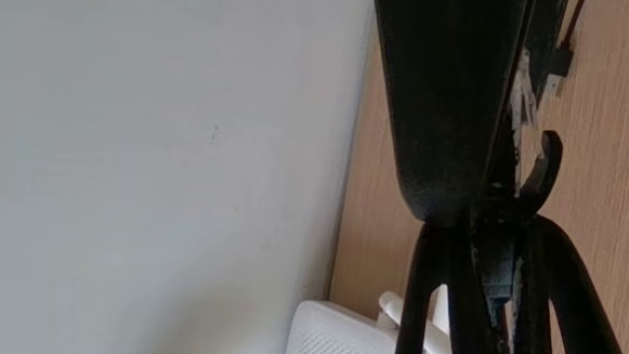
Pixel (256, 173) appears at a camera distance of 52 cm.
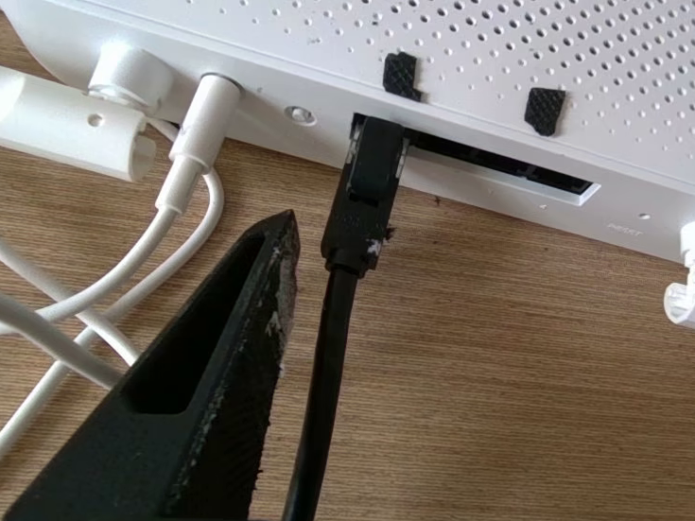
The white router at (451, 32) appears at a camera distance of 11 cm.
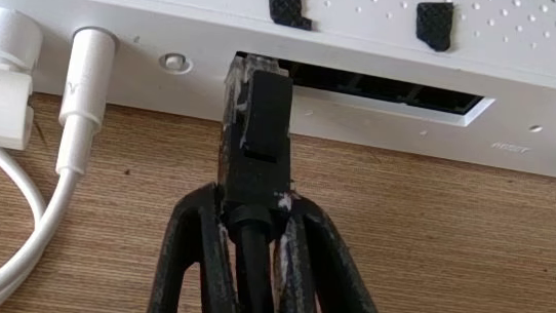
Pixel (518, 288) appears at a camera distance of 15 cm.
